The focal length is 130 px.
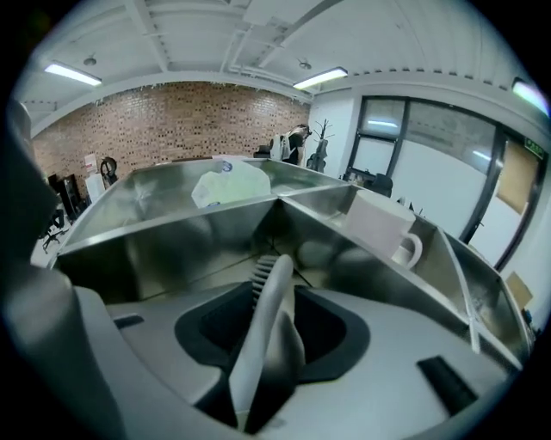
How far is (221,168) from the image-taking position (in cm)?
39.4

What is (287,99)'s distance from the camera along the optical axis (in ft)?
8.694

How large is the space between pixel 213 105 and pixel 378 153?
11.888 feet

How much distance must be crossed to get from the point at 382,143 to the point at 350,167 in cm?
88.6

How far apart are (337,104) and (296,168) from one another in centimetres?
336.9

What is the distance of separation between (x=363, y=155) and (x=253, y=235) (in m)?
3.315

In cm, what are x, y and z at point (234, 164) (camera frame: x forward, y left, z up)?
(26.8, 8.6, 12.1)

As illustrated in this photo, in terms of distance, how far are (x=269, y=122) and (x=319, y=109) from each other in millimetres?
1364

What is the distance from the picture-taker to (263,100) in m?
2.505

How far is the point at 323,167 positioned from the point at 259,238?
7.755 ft

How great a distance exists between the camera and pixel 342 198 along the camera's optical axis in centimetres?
27.4

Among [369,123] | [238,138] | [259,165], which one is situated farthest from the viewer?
[238,138]

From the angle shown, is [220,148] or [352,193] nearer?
[352,193]

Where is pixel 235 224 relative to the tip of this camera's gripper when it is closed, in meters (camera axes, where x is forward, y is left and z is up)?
(0.018, 0.030, 0.048)

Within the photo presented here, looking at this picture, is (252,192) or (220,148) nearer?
(252,192)

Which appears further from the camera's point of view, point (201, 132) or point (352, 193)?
point (201, 132)

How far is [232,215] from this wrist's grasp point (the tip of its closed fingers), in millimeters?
65

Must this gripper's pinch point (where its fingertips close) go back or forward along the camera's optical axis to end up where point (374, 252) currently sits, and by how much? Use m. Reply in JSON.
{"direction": "back", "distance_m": 0.026}

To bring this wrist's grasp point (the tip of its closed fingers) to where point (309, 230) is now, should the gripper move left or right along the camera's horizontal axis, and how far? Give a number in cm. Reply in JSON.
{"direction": "right", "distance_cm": 4.1}

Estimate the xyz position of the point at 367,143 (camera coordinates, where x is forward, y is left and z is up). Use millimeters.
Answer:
(2219, -2012, 1655)

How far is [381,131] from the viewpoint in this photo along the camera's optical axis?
1.859 metres

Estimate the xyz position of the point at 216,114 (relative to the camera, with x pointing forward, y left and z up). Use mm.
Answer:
(2298, 1270, 2336)

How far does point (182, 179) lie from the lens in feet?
1.077

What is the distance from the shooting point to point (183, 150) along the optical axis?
94.77 inches

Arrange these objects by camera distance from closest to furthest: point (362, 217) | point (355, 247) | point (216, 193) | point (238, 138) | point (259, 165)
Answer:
1. point (355, 247)
2. point (362, 217)
3. point (216, 193)
4. point (259, 165)
5. point (238, 138)

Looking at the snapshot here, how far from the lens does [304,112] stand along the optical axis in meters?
3.017

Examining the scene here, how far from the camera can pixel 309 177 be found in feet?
1.177
